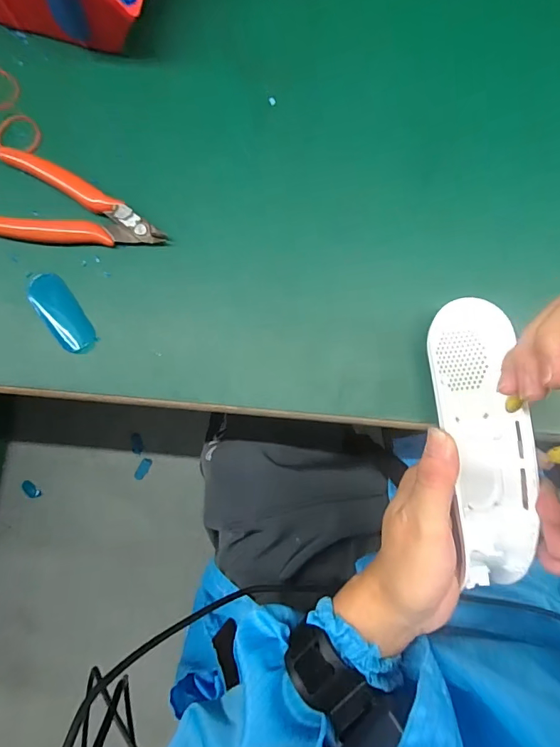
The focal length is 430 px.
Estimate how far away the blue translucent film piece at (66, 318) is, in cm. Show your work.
Edges: (35, 276), (88, 351)
Real span ≈ 6.0 cm
Span in the image = √((88 − 35)² + (351 − 276)²) = 92 px
Depth = focal length × real span / span in the image = 430 × 6.0 / 92 = 28.0 cm
